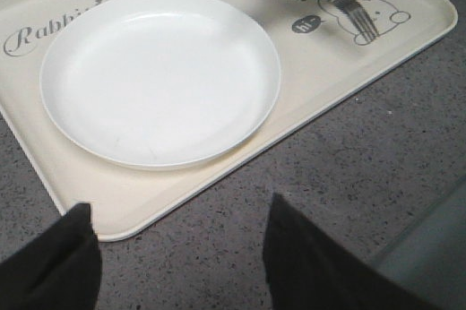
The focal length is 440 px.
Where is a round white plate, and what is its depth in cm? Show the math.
Pixel: (159, 80)
Opposite edges: (40, 79), (280, 79)
Size in the image = 280 - 40 = 240 px
Physical size ~ 18.1 cm
Distance = focal length * physical size / size in the image = 440 * 18.1 / 240 = 33.2 cm
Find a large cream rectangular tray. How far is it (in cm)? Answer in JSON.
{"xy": [4, 35], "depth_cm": 38.9}
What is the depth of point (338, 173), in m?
0.305
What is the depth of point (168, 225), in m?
0.284
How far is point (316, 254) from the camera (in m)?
0.089
